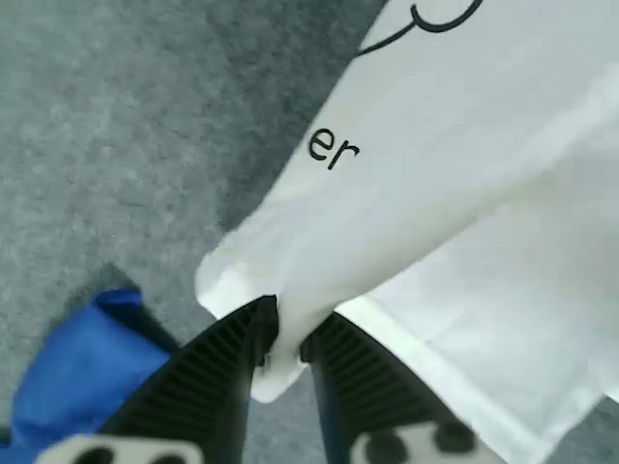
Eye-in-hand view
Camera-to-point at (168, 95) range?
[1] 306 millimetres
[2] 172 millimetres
[2] 172 millimetres
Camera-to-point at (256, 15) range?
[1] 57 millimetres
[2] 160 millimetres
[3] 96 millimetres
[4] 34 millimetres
[2] 160 millimetres
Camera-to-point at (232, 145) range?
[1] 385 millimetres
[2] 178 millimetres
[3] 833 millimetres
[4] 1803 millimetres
[2] 178 millimetres
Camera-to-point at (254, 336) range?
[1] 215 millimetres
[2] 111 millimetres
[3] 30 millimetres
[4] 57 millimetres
[2] 111 millimetres
